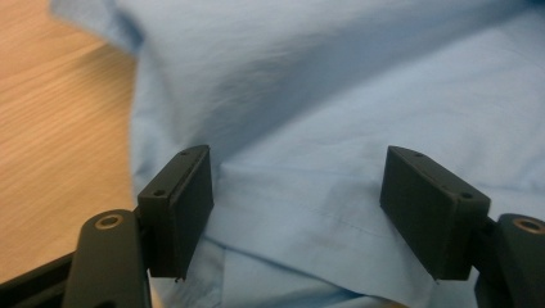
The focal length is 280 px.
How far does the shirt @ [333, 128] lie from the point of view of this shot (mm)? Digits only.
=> 103
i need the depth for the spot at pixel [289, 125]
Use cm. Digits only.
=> 10.4
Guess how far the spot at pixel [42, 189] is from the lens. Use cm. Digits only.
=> 11.0
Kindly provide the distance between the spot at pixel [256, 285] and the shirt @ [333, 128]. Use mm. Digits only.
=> 59
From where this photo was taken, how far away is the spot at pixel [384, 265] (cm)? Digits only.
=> 8.6
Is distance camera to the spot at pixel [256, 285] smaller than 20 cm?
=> yes
